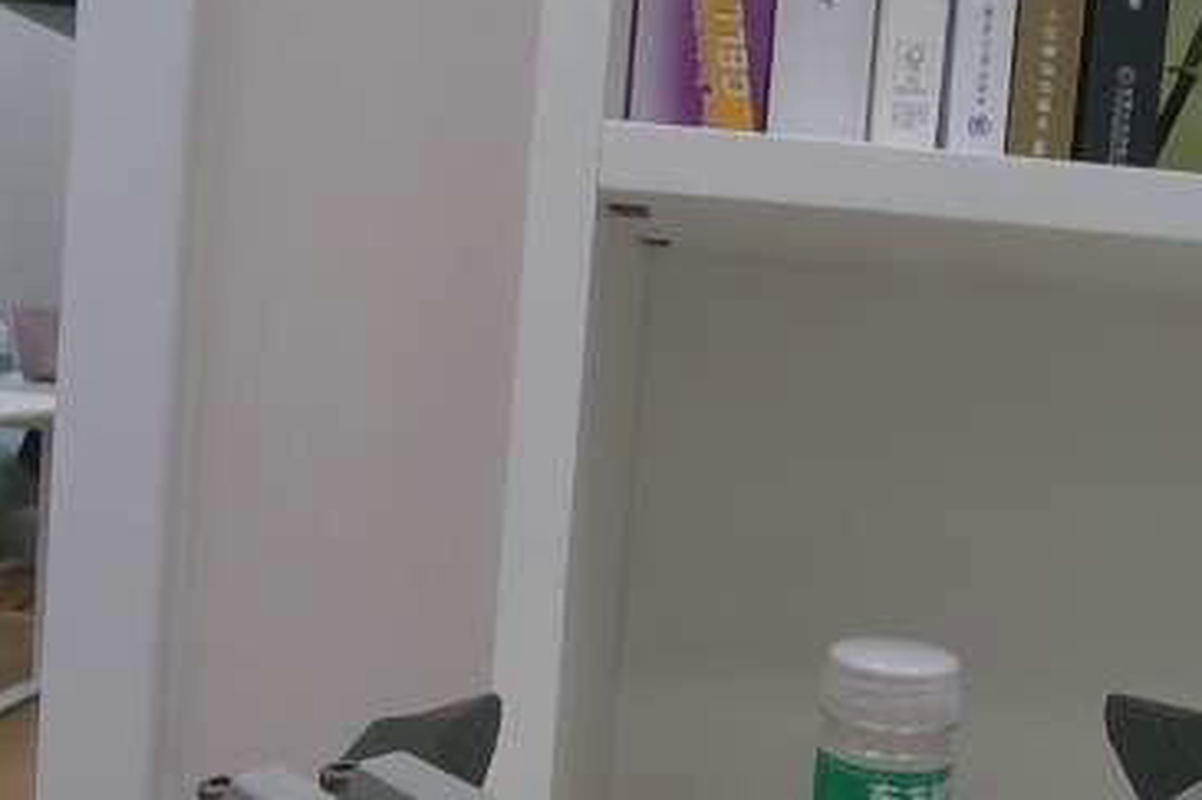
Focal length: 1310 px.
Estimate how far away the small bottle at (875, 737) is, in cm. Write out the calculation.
Real span: about 3.7 cm
Edge pixels: (821, 731), (952, 746)
Span in the image = sqrt((952 - 821)^2 + (746 - 731)^2) = 132 px
Distance = focal length * real span / span in the image = 1310 * 3.7 / 132 = 36.7 cm
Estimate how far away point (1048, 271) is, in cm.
48.2
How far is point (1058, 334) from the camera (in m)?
0.578
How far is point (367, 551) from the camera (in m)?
0.596
